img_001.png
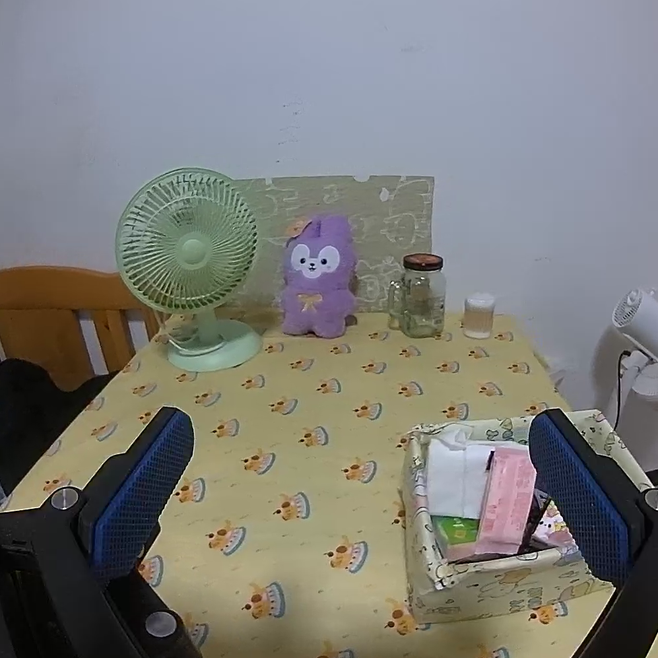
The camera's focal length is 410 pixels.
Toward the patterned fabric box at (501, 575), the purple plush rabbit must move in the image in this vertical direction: down.
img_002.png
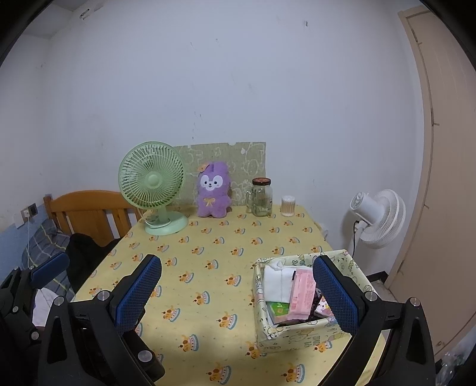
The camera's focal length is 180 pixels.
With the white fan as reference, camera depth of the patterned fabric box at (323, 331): closer.
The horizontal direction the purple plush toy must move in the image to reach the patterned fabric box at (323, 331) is right.
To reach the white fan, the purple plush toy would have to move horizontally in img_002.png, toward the right.
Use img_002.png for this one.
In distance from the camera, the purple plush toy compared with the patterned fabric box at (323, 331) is farther.
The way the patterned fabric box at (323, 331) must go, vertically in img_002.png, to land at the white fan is up.
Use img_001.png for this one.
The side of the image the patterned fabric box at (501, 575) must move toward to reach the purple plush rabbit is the left.
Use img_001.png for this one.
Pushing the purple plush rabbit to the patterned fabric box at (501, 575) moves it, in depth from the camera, closer
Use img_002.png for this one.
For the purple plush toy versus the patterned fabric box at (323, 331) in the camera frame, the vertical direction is up.
